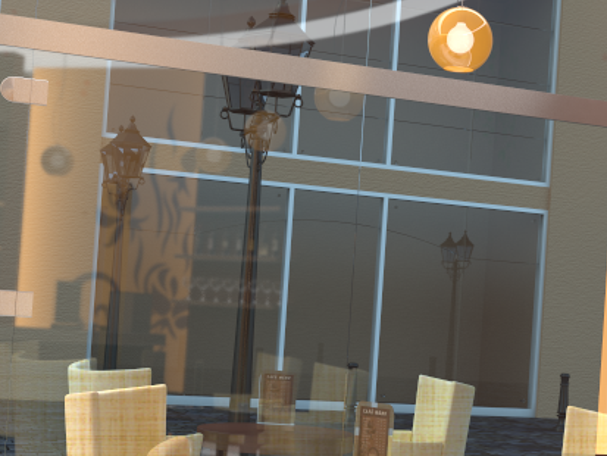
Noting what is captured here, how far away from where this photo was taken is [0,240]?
6336 millimetres

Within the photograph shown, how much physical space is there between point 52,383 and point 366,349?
61.8 inches

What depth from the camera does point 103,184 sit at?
21.2 feet

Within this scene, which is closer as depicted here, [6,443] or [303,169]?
[6,443]

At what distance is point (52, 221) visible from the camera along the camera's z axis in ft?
21.0

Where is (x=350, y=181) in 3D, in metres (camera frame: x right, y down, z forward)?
(0.25, -0.24, 6.81)

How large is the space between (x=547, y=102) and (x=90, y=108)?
7.99 feet

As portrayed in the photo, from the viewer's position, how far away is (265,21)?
673cm

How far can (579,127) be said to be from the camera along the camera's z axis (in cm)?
718

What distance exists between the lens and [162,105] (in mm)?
6567

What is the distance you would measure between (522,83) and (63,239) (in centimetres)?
256

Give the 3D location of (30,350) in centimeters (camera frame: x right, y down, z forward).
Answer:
(-127, 58, 634)

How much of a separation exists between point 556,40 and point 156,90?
2.22 meters

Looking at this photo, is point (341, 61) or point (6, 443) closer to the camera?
point (6, 443)

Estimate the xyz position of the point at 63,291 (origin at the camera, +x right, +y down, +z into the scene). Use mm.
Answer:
(-1126, 309, 6398)

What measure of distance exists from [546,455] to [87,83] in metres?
3.09

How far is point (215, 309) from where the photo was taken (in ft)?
21.6

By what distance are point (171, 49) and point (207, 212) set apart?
813mm

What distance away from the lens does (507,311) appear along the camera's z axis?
7012mm

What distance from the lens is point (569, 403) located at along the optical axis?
7085 millimetres

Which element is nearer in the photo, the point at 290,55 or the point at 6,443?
the point at 6,443
